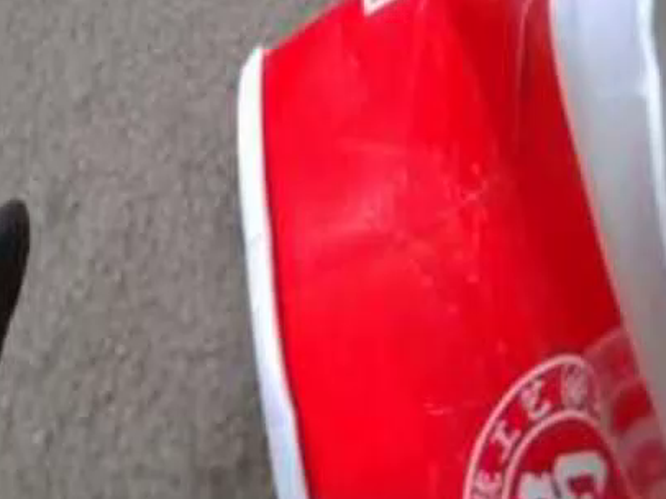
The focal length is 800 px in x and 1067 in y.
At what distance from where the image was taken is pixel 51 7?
0.642 feet

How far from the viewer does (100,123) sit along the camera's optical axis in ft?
0.609

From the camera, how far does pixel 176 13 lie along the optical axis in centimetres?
19.2

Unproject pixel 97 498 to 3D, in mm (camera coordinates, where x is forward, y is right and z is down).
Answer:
(159, -47, 37)

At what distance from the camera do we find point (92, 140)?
185 millimetres

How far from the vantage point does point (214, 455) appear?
0.160 m

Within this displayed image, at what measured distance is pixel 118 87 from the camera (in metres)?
0.188

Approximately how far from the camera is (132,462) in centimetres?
16.1

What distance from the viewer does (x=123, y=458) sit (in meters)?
0.161

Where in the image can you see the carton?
(488, 350)

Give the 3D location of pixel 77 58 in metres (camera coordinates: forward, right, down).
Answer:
(0.191, -0.062, -0.035)
